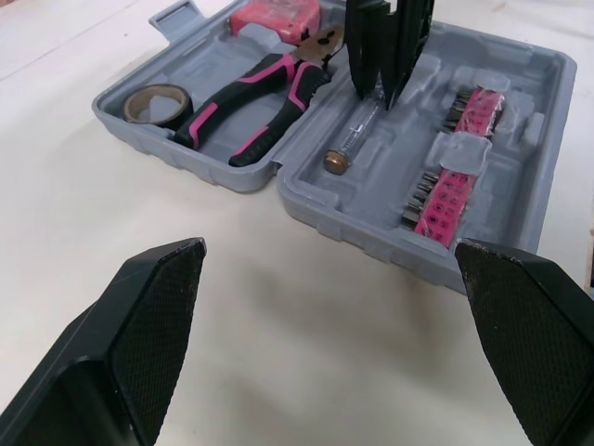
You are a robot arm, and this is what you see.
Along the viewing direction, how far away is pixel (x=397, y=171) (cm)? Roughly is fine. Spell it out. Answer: Twenty centimetres
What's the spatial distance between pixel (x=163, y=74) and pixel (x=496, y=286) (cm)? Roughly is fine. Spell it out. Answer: Twenty-five centimetres
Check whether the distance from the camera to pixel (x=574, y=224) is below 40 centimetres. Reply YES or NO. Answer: YES
